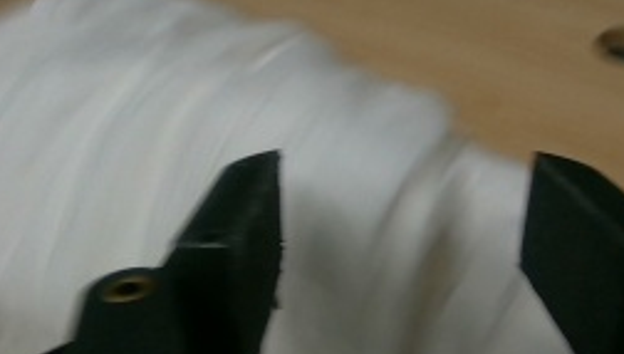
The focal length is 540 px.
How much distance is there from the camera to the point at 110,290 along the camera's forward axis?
7.1 centimetres

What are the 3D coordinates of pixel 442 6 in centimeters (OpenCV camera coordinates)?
(9.6, -12.6, 38.9)

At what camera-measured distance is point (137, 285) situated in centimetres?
7.2

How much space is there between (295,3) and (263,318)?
0.37m

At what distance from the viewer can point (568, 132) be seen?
27.7 centimetres

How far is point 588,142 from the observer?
26.9 cm

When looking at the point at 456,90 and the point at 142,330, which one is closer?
the point at 142,330

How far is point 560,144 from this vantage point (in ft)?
0.89

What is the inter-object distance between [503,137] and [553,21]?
0.419ft

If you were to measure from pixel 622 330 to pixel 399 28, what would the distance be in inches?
12.95

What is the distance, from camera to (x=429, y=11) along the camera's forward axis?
386mm

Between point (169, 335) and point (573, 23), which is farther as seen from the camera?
point (573, 23)

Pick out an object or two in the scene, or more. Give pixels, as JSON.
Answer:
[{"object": "blurred cloth", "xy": [75, 181]}]

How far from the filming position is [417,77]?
0.33m

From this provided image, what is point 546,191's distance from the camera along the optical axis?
0.09 m

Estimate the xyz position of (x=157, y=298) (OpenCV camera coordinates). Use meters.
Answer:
(-0.019, 0.015, 0.068)

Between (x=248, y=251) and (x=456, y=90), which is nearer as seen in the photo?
(x=248, y=251)

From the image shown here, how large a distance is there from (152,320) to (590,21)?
1.209 feet
